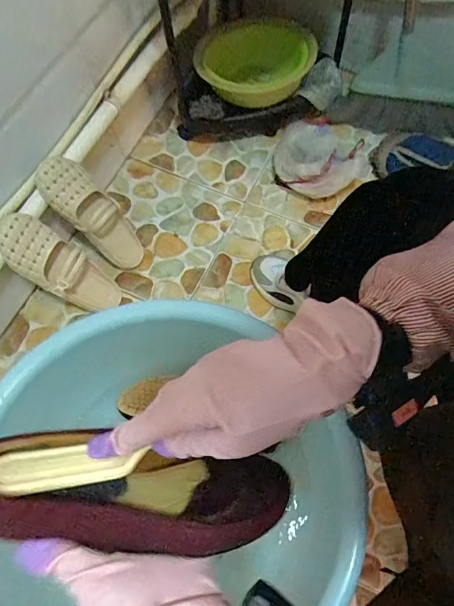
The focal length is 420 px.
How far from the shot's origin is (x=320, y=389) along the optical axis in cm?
26.9

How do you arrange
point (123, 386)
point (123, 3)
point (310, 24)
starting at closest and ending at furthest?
point (123, 386), point (123, 3), point (310, 24)

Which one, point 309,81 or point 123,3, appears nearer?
point 123,3

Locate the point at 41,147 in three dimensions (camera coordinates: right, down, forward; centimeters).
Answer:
(-32.2, -27.0, 81.0)

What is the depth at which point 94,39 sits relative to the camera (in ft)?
2.45

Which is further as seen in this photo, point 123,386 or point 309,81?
point 309,81

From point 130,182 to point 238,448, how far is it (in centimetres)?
80.6

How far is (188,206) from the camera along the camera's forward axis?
0.94 meters

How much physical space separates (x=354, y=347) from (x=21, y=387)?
406 mm

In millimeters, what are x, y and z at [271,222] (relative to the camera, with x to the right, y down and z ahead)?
(97, -167, 908)

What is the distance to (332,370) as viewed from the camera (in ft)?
0.88

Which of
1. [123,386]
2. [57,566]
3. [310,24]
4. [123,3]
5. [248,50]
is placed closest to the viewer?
[57,566]

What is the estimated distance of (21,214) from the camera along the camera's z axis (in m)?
0.73

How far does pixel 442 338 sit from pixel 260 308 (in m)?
0.58

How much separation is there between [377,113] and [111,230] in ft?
1.94

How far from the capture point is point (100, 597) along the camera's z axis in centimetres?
26.2

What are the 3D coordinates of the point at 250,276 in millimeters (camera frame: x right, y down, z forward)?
(50, -50, 855)

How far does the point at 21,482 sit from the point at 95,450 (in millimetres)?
49

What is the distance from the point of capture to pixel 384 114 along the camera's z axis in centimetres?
89.3

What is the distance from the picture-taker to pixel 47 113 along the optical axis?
30.67 inches

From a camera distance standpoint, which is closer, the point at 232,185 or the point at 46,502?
the point at 46,502

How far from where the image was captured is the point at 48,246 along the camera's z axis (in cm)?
74.4

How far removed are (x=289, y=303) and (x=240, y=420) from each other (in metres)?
0.54
